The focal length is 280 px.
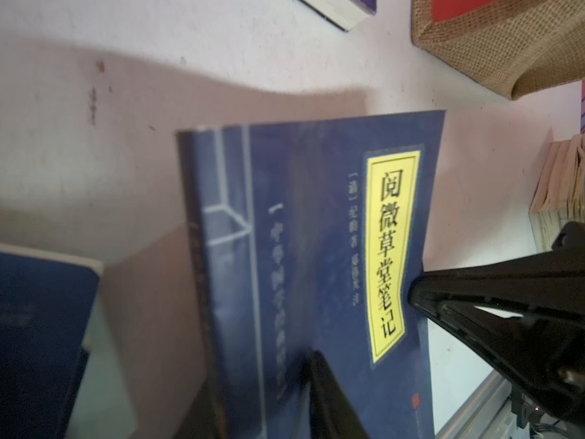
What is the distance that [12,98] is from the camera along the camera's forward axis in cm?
6.2

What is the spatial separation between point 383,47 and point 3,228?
0.184 metres

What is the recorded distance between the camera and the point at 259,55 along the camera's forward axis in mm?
106

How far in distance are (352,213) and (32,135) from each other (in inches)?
4.12

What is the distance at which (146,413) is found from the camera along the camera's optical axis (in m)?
0.090

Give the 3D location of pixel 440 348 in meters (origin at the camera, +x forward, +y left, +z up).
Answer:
(0.228, -0.113, -0.093)

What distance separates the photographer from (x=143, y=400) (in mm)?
89

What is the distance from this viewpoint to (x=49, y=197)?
0.068 meters

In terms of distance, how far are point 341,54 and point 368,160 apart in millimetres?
60

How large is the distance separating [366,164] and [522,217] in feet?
1.070

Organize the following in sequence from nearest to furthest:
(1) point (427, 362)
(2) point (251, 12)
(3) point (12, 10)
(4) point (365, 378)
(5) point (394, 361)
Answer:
(3) point (12, 10) → (2) point (251, 12) → (4) point (365, 378) → (5) point (394, 361) → (1) point (427, 362)

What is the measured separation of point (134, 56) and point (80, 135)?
0.028 meters

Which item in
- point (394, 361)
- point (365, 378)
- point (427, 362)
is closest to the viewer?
point (365, 378)

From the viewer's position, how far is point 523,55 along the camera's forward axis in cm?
21.2

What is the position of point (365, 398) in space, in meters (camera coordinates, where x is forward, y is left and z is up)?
(0.136, -0.034, -0.079)

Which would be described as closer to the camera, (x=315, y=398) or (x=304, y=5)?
(x=315, y=398)

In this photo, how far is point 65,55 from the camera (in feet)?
0.224

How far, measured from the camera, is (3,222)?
0.062m

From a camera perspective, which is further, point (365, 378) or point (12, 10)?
point (365, 378)

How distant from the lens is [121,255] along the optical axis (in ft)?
0.265

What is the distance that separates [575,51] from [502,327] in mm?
221

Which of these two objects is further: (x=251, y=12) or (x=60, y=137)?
(x=251, y=12)

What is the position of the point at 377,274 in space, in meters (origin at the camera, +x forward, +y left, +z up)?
(0.136, -0.039, -0.024)
